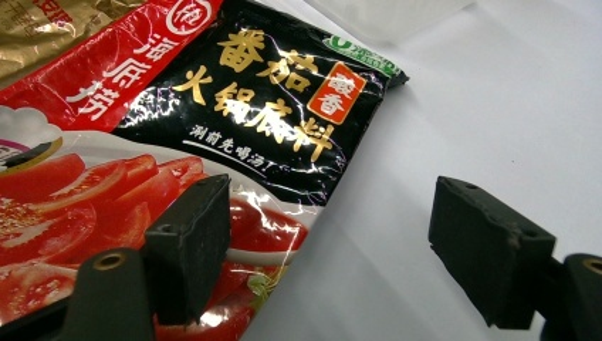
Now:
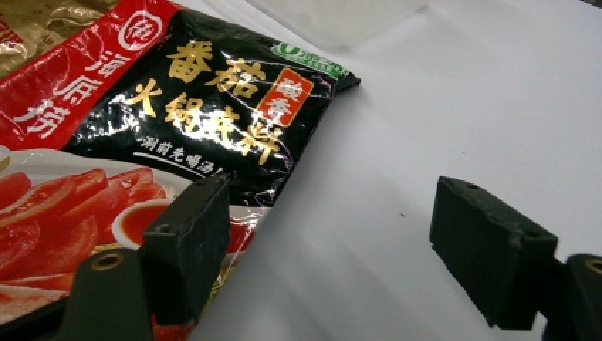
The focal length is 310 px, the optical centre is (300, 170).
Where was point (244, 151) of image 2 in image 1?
[296, 146]
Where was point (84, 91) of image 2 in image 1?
[132, 74]
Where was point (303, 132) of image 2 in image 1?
[355, 131]
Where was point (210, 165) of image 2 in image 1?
[261, 159]
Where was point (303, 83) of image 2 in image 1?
[355, 79]
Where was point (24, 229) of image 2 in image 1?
[81, 212]
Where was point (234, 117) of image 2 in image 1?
[287, 110]
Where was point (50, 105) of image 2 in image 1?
[100, 87]
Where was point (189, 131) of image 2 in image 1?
[239, 122]
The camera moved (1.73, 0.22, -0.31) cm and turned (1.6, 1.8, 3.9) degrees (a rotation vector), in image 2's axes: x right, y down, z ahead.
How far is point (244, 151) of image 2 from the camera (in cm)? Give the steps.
In image 1: (296, 146)
Lens distortion: small
Corrected for the turn = (296, 146) rotated by (-1.6, -1.8, -3.9) degrees = (285, 155)
Parallax in x = 285 - 244 = 41 px
Pixels from centre = 285 - 300 = -15 px
Depth = (focal length × move right - pixels from centre × move ahead) / parallax = (310 × 1.73 - (-15) × (-0.31)) / 41 = (536.3 - 4.65) / 41 = 531.65 / 41 = 13.0 cm
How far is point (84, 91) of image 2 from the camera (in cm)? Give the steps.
In image 1: (132, 74)
Lens distortion: small
Corrected for the turn = (132, 74) rotated by (-1.6, -1.8, -3.9) degrees = (115, 94)
Parallax in x = 115 - 84 = 31 px
Pixels from centre = 115 - 300 = -185 px
Depth = (focal length × move right - pixels from centre × move ahead) / parallax = (310 × 1.73 - (-185) × (-0.31)) / 31 = (536.3 - 57.35) / 31 = 478.95 / 31 = 15.4 cm
